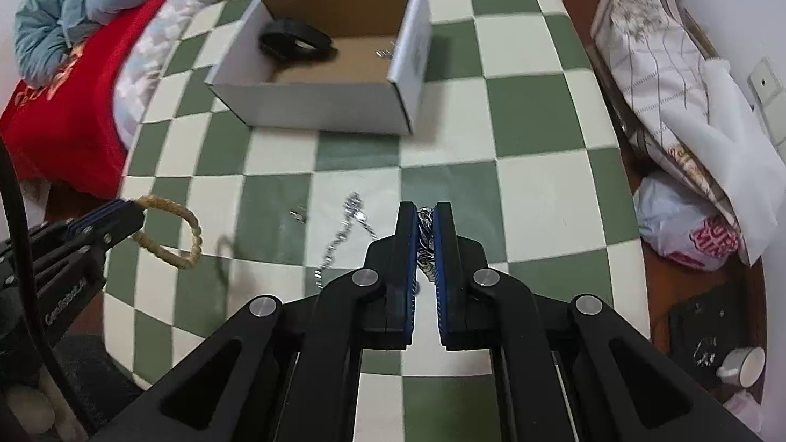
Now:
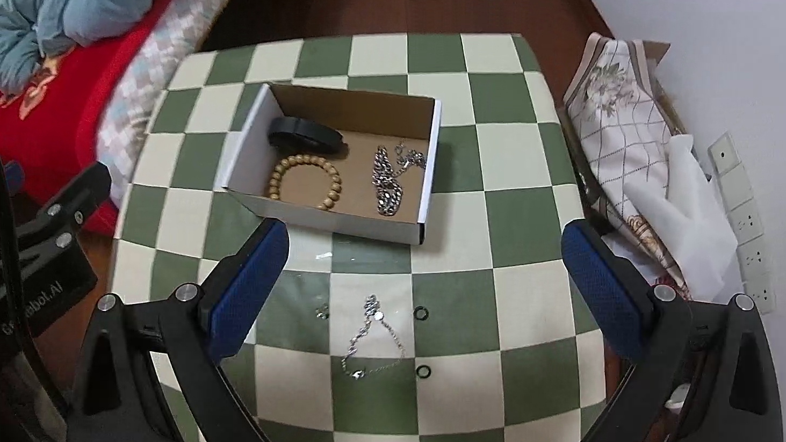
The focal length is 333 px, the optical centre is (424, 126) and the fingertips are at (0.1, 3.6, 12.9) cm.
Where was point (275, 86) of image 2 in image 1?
out of view
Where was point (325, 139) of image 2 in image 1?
[314, 40]
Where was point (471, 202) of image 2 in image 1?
[469, 89]
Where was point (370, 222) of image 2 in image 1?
[343, 93]
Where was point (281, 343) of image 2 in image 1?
[256, 255]
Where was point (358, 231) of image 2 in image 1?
[343, 123]
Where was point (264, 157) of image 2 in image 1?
[257, 66]
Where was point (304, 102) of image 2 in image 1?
[293, 7]
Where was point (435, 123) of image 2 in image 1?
out of view
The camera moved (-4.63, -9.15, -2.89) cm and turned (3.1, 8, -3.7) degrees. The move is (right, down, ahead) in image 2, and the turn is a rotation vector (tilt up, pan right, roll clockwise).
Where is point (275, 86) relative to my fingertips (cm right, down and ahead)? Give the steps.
In image 1: out of view, so can't triangulate
Depth ≈ 31.5 cm
Right of the camera ≈ -15.3 cm
Down from the camera ≈ -4.1 cm
Offset = (right, down, depth) - fingertips = (-15.3, -4.1, 31.5) - (0.1, 3.6, 12.9) = (-15.4, -7.7, 18.6) cm
Between the fingers? no
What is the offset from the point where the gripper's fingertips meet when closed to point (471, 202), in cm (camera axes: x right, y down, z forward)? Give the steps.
In image 1: (469, 89)
Lens distortion: small
Corrected for the turn = (469, 89) rotated by (-3.1, -8, 3.7) degrees = (424, 109)
Shift in y = 109 - 202 = -93 px
Pixels from centre = 109 - 126 = -17 px
Depth = (focal length * move down - pixels from centre * move ahead) / shift = (333 * (-9.15) - (-17) * (-2.89)) / (-93) = (-3046.95 - 49.13) / (-93) = -3096.08 / (-93) = 33.3 cm
Right of the camera ≈ 4.8 cm
Down from the camera ≈ 7.8 cm
Offset = (right, down, depth) - fingertips = (4.8, 7.8, 33.3) - (0.1, 3.6, 12.9) = (4.7, 4.2, 20.4) cm
Between the fingers? no
